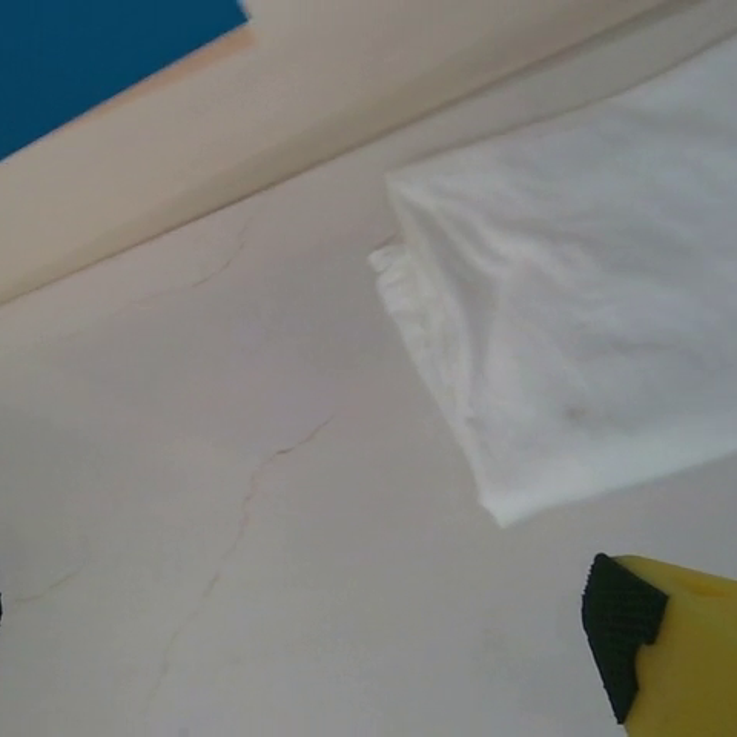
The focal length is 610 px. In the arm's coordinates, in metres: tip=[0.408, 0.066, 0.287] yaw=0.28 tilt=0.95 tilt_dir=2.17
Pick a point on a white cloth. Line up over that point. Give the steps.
White cloth: pixel (578, 287)
Spot straight below the gripper: (492, 622)
Gap right in the image ~ 0.074 m
Gap up in the image ~ 0.190 m
Image right, in the arm's axes = (cos(yaw), sin(yaw)) = (cos(0.28), sin(0.28)) = (0.961, 0.276)
Image up, in the arm's axes = (-sin(yaw), cos(yaw)) = (-0.276, 0.961)
Move = gap right * image right + gap up * image up = 0.074 * (0.961, 0.276) + 0.190 * (-0.276, 0.961) = (0.019, 0.203) m
Target = tip + move = (0.408, 0.066) + (0.019, 0.203) = (0.427, 0.269) m
Distance to move = sqrt(0.019**2 + 0.203**2) = 0.204 m
Already lined up (within 0.02 m)? 0.204 >= 0.02, so no
